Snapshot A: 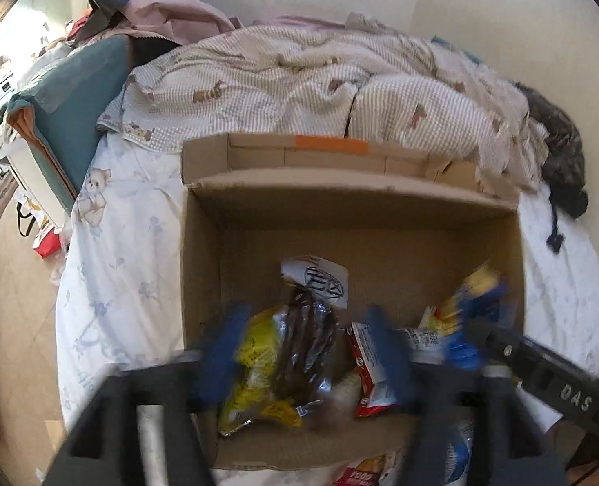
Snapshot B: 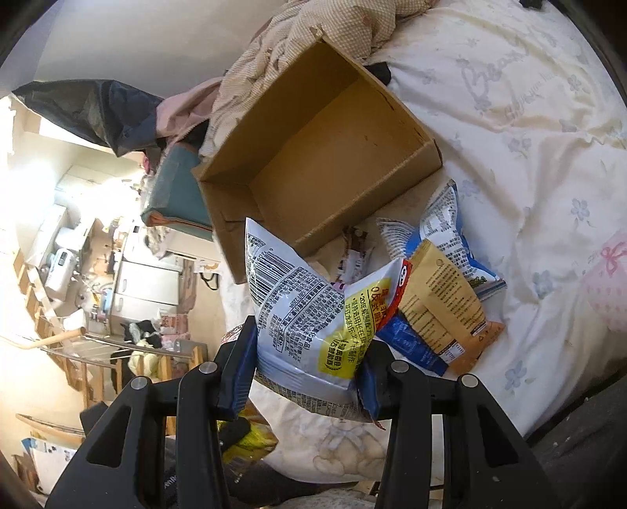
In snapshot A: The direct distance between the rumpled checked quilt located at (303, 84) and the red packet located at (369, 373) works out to 445 mm.
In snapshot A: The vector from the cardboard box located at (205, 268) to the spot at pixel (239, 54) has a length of 516 mm.
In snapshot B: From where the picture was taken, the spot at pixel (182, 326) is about 2156 mm away.
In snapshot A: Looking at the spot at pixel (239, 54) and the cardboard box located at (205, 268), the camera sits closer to the cardboard box located at (205, 268).
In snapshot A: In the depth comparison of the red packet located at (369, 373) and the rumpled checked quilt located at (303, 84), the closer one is the red packet.
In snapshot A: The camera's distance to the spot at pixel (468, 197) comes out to 159 mm.
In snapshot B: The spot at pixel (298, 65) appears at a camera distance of 214 mm.
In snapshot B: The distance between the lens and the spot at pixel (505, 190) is 148 mm.
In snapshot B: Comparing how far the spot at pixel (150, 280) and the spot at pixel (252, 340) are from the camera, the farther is the spot at pixel (150, 280).
